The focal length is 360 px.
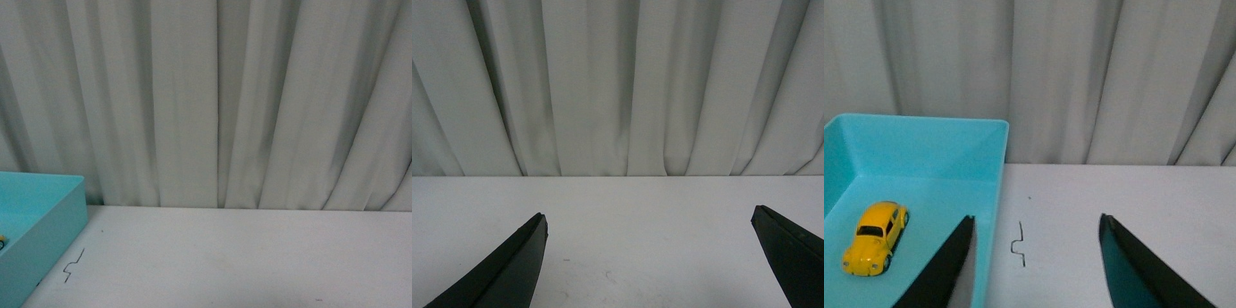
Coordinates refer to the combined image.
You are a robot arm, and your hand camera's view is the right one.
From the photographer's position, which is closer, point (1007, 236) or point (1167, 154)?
point (1007, 236)

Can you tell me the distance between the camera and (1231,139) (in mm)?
571

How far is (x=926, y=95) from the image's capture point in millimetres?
491

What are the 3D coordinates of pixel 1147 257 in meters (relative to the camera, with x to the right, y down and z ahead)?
(0.026, 0.023, 0.084)

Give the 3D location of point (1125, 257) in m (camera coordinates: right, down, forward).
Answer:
(0.022, 0.024, 0.085)

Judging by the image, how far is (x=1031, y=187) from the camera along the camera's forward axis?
52.9 centimetres

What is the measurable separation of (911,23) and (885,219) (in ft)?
0.806

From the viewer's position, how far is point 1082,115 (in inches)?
20.40

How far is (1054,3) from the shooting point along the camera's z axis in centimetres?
41.6

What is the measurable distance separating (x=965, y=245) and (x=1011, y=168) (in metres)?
0.480

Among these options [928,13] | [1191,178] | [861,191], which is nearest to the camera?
[928,13]

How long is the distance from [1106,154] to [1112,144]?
0.070ft

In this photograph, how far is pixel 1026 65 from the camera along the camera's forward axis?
1.515 feet

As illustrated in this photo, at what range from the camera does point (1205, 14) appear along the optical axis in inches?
16.85

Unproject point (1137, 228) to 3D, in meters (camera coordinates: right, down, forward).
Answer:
(0.138, 0.096, 0.477)

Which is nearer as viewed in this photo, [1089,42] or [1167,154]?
[1089,42]

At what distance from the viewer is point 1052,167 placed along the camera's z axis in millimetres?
576

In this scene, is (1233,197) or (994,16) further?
(1233,197)

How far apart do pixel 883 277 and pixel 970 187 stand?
7.00 inches

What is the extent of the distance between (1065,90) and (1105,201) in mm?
166

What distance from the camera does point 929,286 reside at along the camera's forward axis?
71mm

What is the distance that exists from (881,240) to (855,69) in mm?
231

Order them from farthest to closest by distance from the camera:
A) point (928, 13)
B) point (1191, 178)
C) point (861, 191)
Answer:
point (1191, 178), point (861, 191), point (928, 13)
